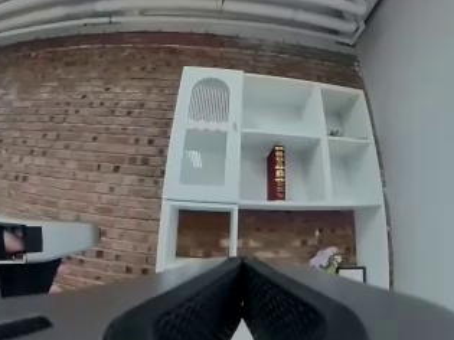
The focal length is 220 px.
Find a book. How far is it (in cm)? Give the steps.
Position in the image: (277, 172)
Edge pixels: (276, 144), (276, 200)
Span in pixels = 200 - 144 = 56 px
Real span ~ 26.1 cm
Distance from the camera = focal length * real span / span in pixels = 220 * 26.1 / 56 = 102.5 cm
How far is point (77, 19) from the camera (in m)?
1.323
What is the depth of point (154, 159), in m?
1.176
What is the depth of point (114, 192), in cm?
108.7
